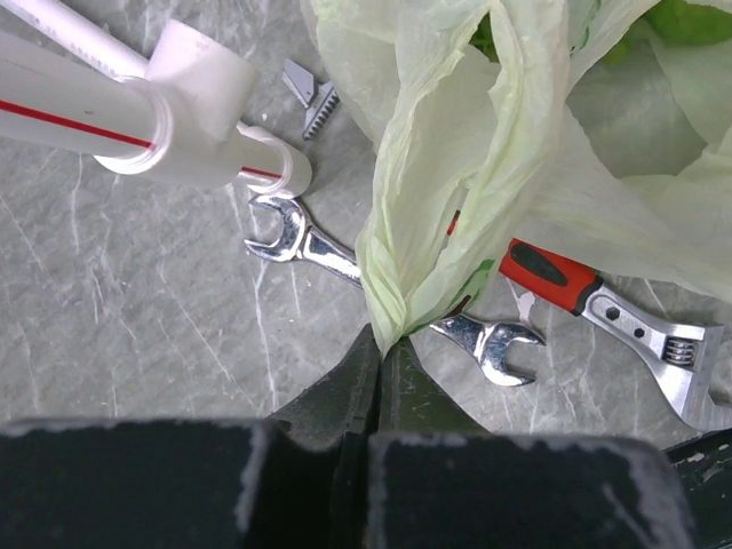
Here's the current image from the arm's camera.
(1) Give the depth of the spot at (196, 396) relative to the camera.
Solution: 37.9 cm.
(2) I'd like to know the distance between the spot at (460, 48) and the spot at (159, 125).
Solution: 11.0 cm.
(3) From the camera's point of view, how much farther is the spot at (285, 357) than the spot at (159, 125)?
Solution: 18.6 cm.
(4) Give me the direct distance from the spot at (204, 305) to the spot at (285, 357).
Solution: 7.1 cm.
